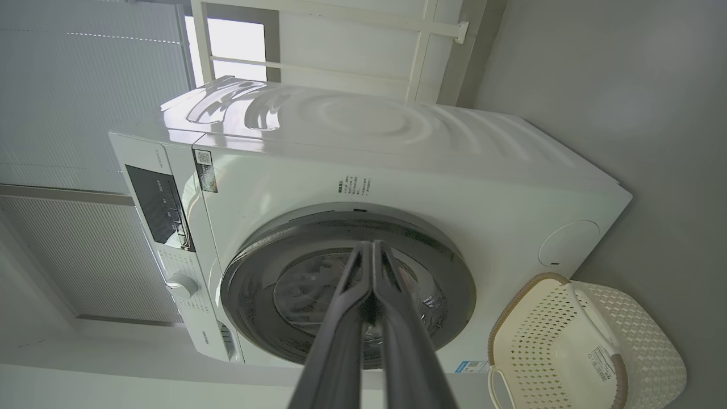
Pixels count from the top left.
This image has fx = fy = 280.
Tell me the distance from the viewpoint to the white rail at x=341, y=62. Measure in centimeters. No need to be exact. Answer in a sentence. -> Relative to the camera, the white rail at x=341, y=62 sits at a depth of 110 centimeters.
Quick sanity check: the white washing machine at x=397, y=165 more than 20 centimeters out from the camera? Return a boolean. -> True
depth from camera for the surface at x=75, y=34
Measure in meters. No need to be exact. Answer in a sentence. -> Measured from the camera, the surface at x=75, y=34 is 1.06 meters away.
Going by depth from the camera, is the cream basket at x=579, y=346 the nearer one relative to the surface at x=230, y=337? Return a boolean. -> True
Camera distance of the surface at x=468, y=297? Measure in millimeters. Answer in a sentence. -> The camera sees the surface at x=468, y=297 at a depth of 479 millimeters.
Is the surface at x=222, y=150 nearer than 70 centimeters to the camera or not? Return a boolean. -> True
